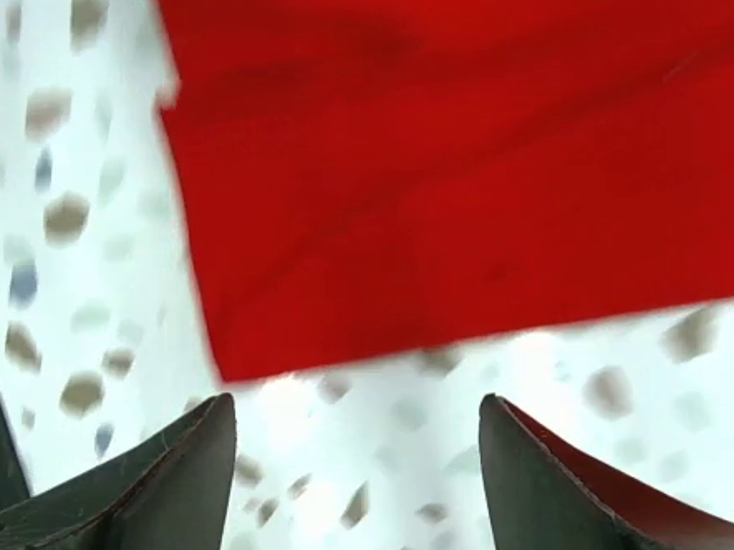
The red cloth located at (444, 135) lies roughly 0.13 m from the fingertips.
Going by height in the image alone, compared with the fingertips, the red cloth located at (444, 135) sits higher.
